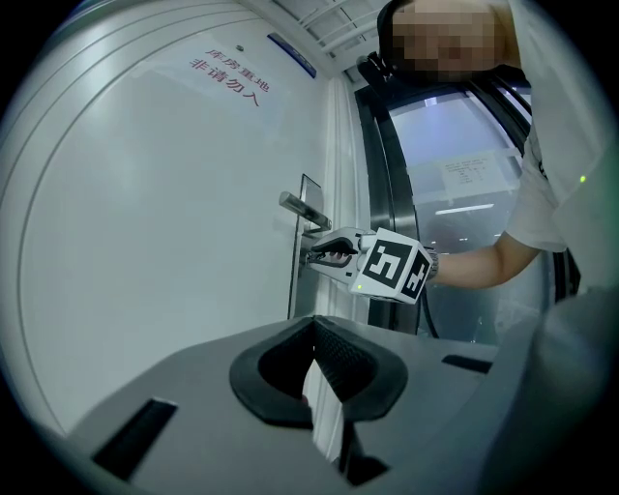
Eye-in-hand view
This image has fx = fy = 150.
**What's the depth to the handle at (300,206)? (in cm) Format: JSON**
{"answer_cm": 22.3}

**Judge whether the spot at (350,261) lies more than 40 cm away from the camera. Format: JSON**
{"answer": false}

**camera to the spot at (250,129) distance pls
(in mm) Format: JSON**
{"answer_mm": 226}

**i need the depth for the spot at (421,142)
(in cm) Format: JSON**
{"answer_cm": 60.8}

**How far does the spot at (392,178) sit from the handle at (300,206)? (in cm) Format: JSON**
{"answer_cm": 71.0}

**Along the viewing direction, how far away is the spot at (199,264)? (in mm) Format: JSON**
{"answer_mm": 164}

